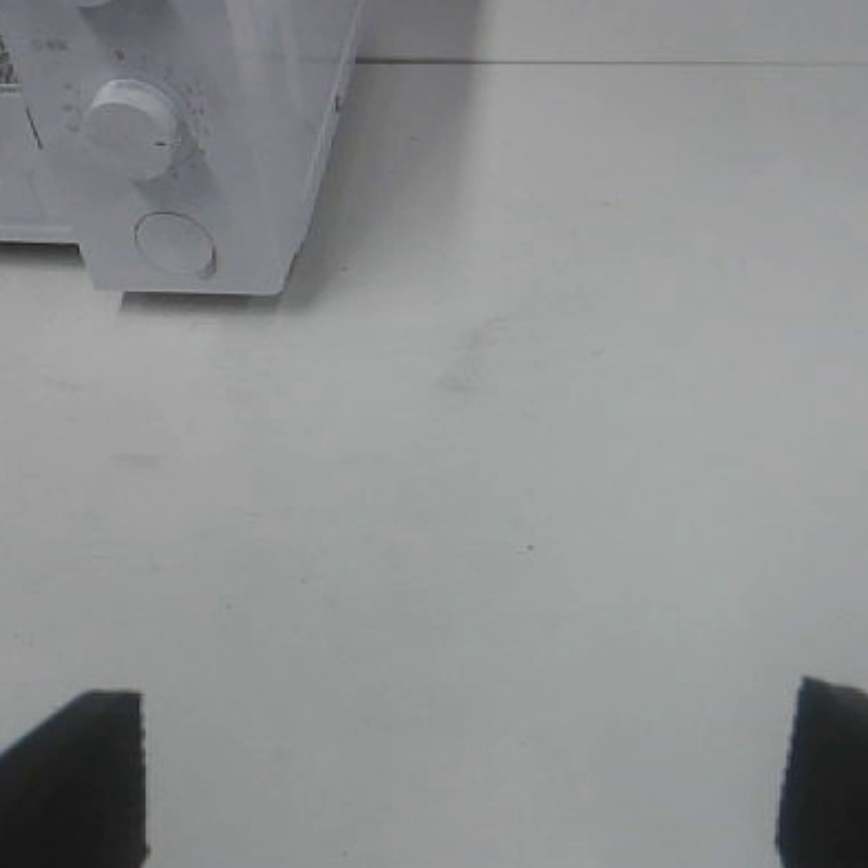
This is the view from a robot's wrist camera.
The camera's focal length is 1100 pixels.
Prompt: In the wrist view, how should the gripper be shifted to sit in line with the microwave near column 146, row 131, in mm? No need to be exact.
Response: 119 mm to the left, then 44 mm up.

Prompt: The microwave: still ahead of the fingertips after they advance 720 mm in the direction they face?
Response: No.

